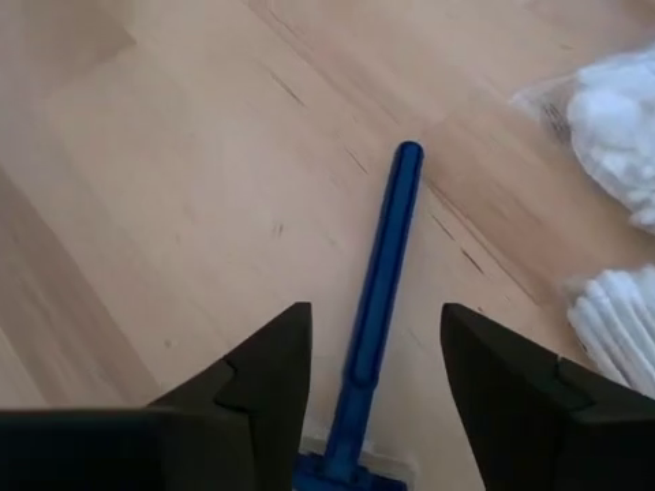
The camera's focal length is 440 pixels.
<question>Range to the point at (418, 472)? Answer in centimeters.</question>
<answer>12.4 cm.</answer>
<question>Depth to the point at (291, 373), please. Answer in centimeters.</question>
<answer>8.1 cm.</answer>
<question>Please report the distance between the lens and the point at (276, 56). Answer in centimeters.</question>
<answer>17.7 cm.</answer>
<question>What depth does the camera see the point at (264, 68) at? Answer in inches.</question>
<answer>6.9 in.</answer>
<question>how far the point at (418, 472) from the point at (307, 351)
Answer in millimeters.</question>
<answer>59 mm.</answer>
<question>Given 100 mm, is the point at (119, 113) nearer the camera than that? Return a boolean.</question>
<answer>False</answer>
